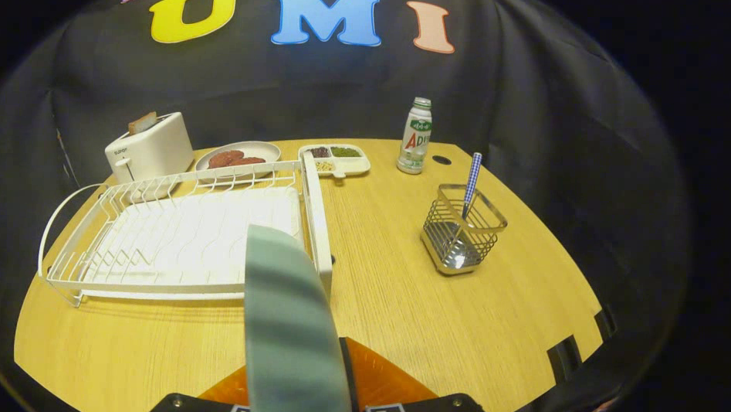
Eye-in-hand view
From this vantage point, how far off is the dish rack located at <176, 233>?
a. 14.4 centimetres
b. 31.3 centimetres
b

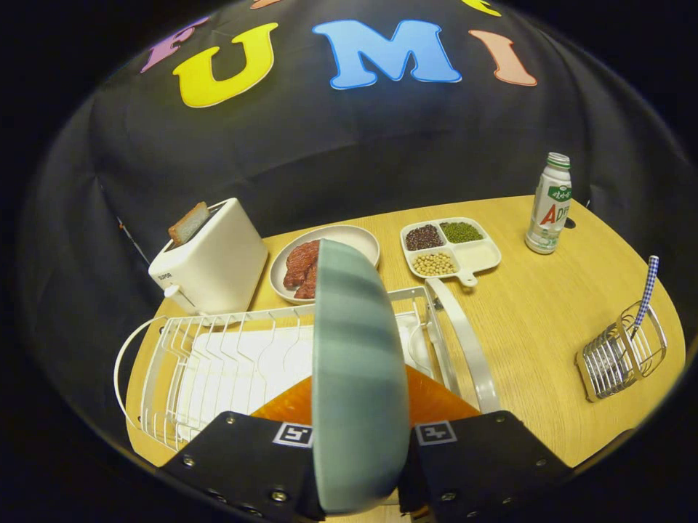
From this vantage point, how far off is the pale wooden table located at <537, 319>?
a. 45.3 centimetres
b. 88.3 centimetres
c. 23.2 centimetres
c

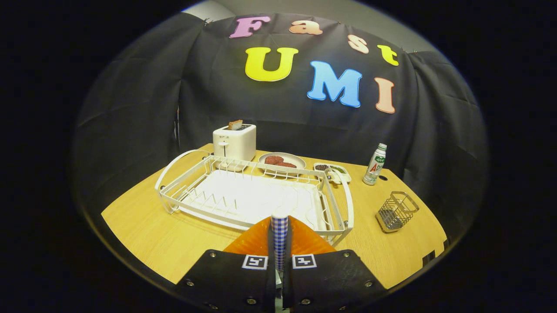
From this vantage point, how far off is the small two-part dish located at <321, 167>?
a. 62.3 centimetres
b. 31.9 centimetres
a

